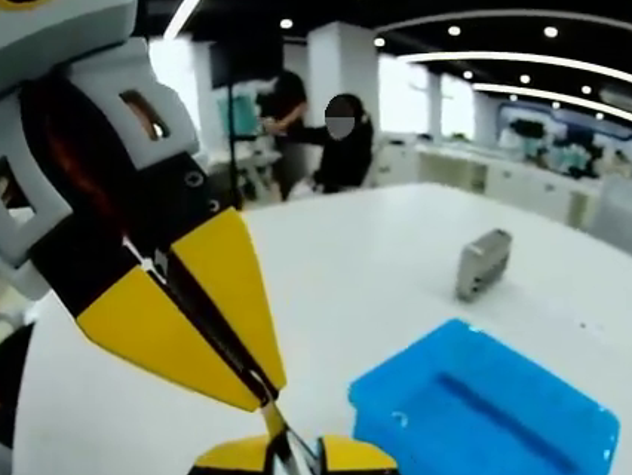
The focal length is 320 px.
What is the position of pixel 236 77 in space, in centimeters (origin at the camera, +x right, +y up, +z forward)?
(-42.8, 92.6, 158.7)

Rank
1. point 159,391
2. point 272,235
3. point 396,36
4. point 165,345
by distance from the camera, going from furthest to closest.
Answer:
point 396,36 > point 272,235 > point 159,391 > point 165,345

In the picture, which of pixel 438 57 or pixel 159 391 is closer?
pixel 159 391

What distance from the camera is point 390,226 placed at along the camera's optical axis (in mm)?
629

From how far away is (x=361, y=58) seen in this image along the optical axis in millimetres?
3354

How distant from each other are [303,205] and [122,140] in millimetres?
702

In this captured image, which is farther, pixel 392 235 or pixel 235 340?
pixel 392 235

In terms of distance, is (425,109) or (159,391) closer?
(159,391)

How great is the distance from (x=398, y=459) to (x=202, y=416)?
14.9cm

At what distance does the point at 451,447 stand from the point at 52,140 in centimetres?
27.0

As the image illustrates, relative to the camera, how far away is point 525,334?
0.288 m

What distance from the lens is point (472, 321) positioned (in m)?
0.317

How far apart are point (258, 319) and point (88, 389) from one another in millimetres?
263

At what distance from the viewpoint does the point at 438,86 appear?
186.18 inches

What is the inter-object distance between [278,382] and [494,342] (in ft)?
0.653

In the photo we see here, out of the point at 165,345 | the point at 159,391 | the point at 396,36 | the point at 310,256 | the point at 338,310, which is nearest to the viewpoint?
the point at 165,345

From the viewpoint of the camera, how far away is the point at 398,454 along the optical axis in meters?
0.145

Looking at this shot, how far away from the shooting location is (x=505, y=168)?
2159 millimetres

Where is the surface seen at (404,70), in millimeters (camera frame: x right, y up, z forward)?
(1419, 2691, 4358)

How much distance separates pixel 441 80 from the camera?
15.451 ft

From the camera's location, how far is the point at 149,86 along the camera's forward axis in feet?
0.270

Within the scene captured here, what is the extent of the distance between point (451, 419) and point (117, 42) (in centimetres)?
29.3

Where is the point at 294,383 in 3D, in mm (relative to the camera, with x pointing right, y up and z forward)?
(-17, -121, 240)
